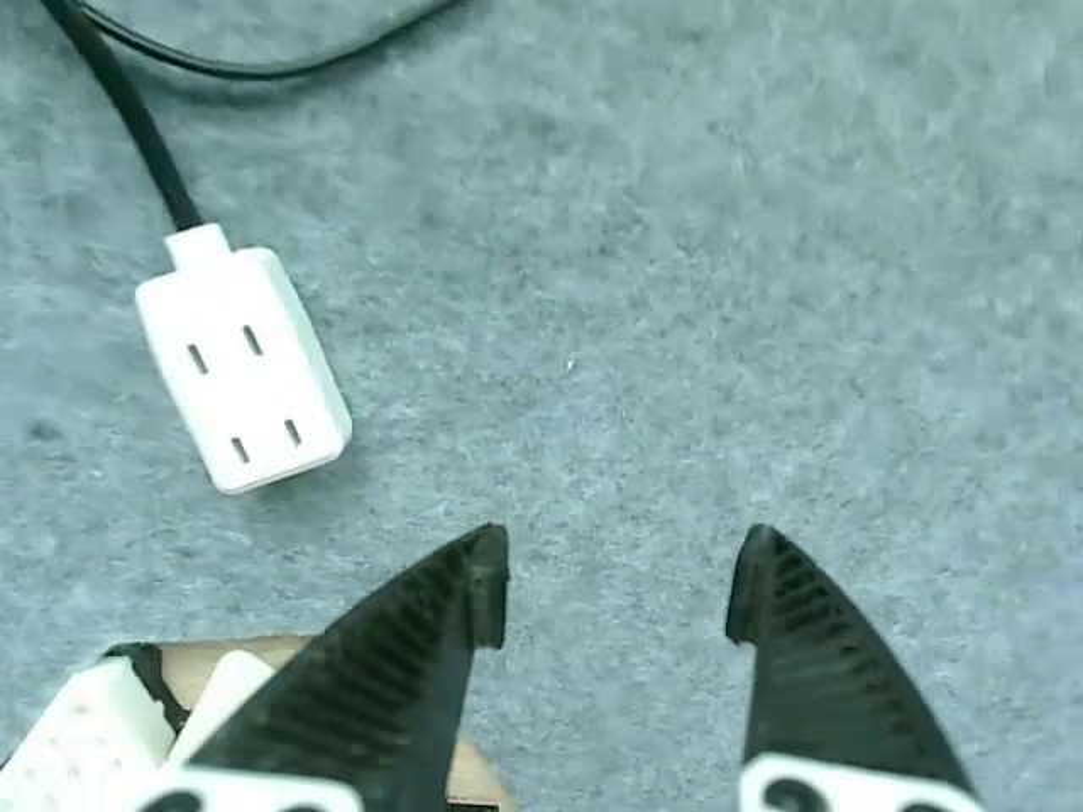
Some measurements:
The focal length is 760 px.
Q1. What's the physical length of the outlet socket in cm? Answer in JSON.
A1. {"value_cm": 5.7}

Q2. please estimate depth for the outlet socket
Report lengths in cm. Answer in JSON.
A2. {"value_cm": 16.3}

